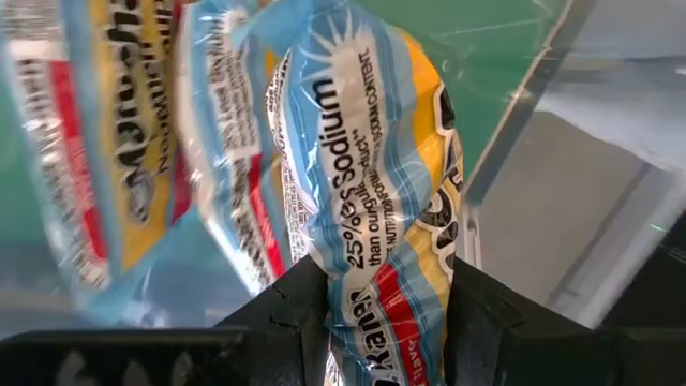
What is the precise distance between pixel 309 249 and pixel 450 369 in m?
0.043

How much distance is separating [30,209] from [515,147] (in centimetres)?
35.5

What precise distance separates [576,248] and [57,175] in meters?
0.457

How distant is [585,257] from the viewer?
40.1 cm

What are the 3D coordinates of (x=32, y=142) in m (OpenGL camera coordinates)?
(-0.096, 0.017, -0.105)

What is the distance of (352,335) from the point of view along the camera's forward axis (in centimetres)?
7.5

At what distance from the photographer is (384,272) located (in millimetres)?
71

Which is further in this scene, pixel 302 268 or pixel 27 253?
pixel 27 253

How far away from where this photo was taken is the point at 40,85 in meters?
0.101

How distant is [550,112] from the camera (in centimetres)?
29.4

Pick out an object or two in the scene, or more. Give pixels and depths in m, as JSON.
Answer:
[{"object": "yellow-and-blue noodle packet", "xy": [374, 204], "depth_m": 0.069}]

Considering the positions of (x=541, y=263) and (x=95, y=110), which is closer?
(x=95, y=110)

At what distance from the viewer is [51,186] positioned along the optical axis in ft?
0.362

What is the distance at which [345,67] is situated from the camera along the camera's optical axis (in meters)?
0.063

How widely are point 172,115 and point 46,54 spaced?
0.040 meters

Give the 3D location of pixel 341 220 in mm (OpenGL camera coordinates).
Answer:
(-1, -5, -69)

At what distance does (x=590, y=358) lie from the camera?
39 millimetres
